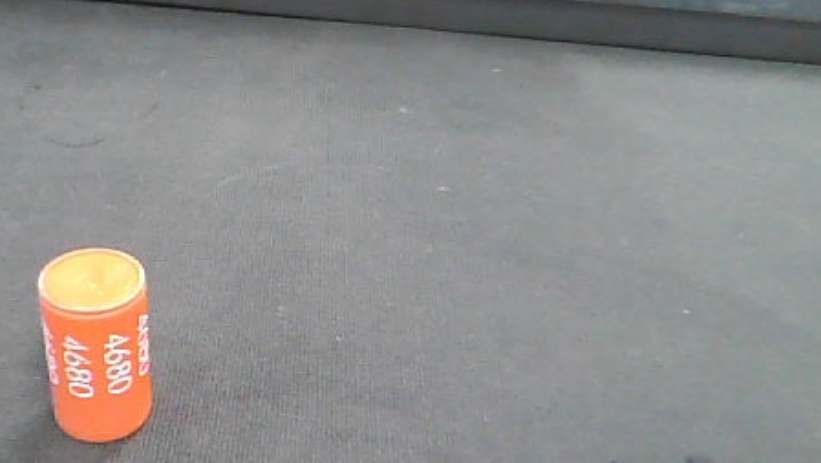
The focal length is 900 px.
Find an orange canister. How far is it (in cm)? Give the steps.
Pixel: (92, 290)
Edges: (91, 249), (99, 441)
Size in the image = sqrt((99 - 91)^2 + (441 - 249)^2) = 192 px
Real size: about 8.8 cm
Distance = focal length * real size / size in the image = 900 * 8.8 / 192 = 41.3 cm
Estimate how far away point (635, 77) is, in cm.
79.7
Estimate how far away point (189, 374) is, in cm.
46.1
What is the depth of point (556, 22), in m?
0.84
